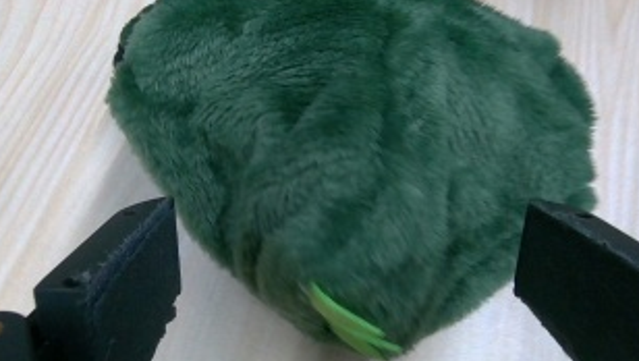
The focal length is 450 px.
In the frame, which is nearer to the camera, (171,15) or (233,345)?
(171,15)

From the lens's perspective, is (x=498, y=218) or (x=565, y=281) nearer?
(x=565, y=281)

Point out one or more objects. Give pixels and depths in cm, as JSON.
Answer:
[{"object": "plush toy", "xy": [357, 133], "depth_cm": 11.8}]

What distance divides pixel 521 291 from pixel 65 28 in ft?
0.764

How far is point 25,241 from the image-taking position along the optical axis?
17.9cm

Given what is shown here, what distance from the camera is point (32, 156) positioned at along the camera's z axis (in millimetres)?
194

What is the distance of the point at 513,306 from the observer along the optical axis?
0.170m

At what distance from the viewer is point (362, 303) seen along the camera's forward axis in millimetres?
114

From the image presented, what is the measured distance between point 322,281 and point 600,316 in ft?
0.195

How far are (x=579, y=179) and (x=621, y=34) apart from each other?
12.8 cm

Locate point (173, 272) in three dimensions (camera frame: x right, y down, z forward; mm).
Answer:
(-30, 19, 92)

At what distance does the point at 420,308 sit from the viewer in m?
0.119

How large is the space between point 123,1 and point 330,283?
0.193 m

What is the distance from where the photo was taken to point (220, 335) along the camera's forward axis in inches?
6.49

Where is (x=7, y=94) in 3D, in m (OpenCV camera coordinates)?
(-0.145, -0.040, 0.206)

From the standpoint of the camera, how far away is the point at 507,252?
129 millimetres

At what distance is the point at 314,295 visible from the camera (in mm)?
114
